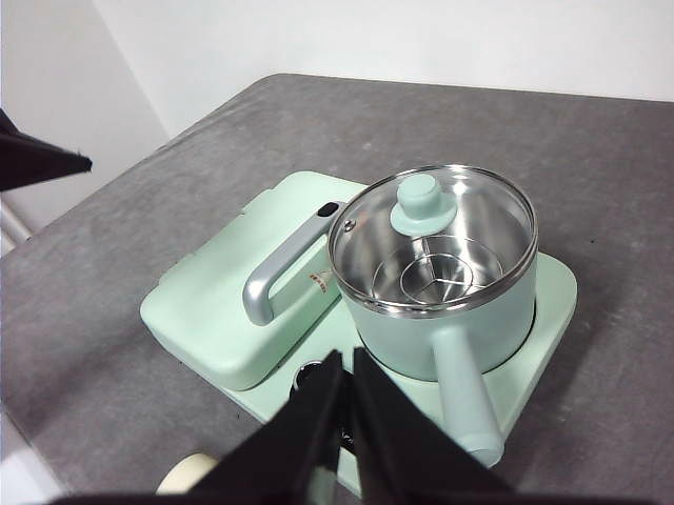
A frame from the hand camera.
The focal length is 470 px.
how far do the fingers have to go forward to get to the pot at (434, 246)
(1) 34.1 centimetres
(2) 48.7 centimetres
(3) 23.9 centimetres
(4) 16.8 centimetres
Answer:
3
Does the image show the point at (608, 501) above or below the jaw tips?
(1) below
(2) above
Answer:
1
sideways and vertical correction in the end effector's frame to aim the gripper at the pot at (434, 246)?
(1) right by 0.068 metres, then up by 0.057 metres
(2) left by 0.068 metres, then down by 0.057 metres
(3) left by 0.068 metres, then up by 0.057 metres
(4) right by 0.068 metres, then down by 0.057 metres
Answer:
4
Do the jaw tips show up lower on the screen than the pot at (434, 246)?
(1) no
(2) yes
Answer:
2
